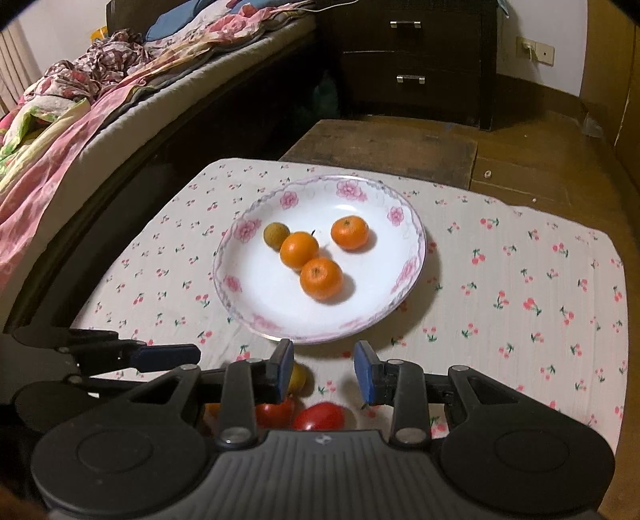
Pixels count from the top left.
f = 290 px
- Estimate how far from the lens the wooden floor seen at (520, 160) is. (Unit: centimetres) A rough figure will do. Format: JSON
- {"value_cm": 72}
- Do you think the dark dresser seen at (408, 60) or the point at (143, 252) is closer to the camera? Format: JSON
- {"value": "point at (143, 252)"}
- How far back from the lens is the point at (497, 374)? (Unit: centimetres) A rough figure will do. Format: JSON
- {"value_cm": 19}
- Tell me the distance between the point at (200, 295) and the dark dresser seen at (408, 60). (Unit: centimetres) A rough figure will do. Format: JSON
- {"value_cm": 93}
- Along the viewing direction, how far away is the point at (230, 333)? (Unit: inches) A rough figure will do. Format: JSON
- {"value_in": 10}
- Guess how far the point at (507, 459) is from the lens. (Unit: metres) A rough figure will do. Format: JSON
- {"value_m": 0.04}
